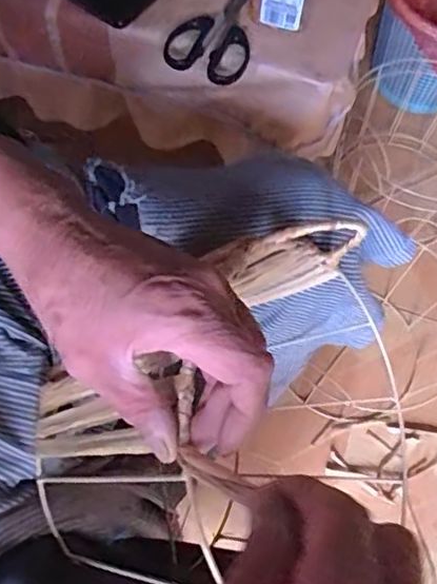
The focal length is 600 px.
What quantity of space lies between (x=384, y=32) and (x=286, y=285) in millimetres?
663

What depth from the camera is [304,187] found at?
483 mm

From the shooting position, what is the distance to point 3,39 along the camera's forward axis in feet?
2.15

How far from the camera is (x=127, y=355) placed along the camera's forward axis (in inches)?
11.19

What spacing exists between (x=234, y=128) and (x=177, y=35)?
0.395 ft

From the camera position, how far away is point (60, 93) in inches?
27.90

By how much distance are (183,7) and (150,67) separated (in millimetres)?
68

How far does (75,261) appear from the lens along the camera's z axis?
282 mm

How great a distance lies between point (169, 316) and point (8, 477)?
0.22 meters

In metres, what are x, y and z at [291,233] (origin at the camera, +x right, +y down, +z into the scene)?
(0.044, -0.036, 0.362)

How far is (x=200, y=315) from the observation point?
262mm

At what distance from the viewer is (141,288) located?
26.7cm

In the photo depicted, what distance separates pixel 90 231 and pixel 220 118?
41.2 centimetres

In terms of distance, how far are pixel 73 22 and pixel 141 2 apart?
7.3 centimetres

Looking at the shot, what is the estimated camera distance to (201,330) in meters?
0.26

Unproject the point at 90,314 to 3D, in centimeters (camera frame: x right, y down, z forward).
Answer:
(-5.8, 1.0, 27.3)

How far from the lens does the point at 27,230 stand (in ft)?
0.97

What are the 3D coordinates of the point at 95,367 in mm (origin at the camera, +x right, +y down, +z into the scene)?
(-58, 35, 287)
